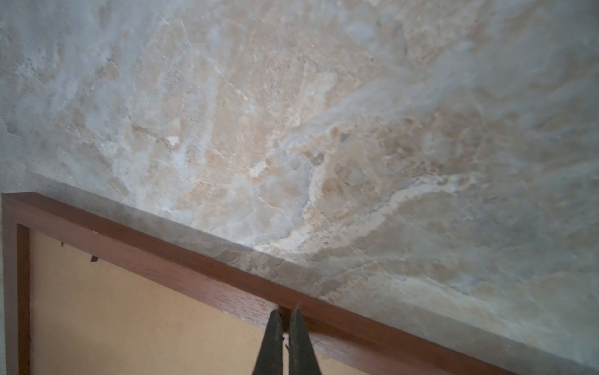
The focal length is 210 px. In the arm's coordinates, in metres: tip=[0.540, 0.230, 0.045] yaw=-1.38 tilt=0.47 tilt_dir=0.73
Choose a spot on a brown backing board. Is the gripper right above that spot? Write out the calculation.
Brown backing board: at (350, 337)
Spot straight below the gripper: (292, 308)
Gap right in the image ≈ 0.027 m
Gap up in the image ≈ -0.006 m
Image right, in the arm's axes = (cos(yaw), sin(yaw)) = (cos(-1.38), sin(-1.38)) = (0.190, -0.982)
Image up, in the arm's axes = (-sin(yaw), cos(yaw)) = (0.982, 0.190)
Move = gap right × image right + gap up × image up = 0.027 × (0.190, -0.982) + (-0.006) × (0.982, 0.190) = (-0.001, -0.028) m
Goal = tip + move = (0.540, 0.230) + (-0.001, -0.028) = (0.539, 0.202) m
Length of the move = √((-0.001)² + (-0.028)²) = 0.028 m
Lined up (within 0.02 m)? 0.028 ≥ 0.02, so no
